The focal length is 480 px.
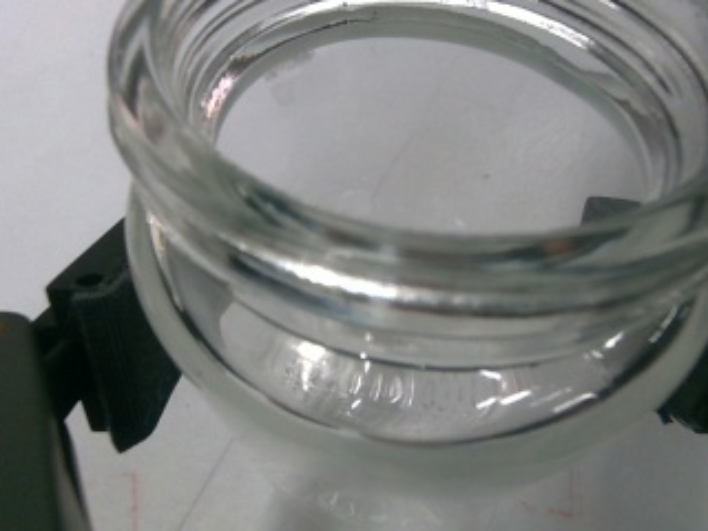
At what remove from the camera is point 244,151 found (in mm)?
246

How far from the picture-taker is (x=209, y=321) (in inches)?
3.11

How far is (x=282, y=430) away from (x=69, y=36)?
1.089ft

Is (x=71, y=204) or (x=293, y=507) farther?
(x=71, y=204)

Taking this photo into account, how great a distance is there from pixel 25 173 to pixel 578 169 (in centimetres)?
27.7

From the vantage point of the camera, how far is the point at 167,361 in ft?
0.29

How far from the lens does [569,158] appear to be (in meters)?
0.25

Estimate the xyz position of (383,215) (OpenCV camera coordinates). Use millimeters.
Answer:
(15, -24, 232)

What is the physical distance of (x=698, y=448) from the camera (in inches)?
6.81

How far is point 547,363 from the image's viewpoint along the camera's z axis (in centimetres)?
7.5

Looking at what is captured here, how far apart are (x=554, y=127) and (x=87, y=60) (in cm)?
27.4

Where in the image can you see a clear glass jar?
[394, 408]

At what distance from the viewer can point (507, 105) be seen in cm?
26.4

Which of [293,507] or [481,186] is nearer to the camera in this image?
[293,507]

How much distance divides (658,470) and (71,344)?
18.9 centimetres

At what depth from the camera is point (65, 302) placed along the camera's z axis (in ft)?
0.25

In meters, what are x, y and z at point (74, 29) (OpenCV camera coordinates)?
(-0.178, -0.150, 0.306)

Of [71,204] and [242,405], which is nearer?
[242,405]
